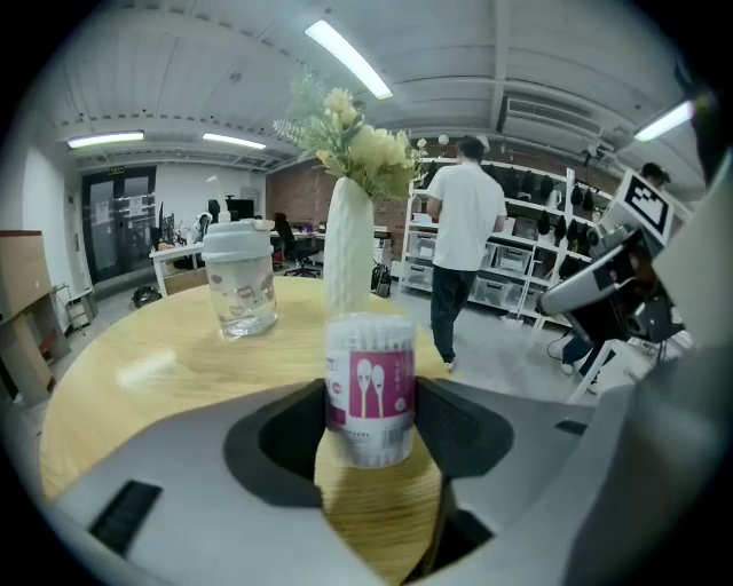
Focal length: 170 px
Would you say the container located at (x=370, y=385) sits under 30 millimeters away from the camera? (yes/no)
no

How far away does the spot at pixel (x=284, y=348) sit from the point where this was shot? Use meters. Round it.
0.19 meters

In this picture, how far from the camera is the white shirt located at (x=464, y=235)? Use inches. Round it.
36 inches

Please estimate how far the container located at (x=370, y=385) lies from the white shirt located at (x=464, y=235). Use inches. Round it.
43 inches

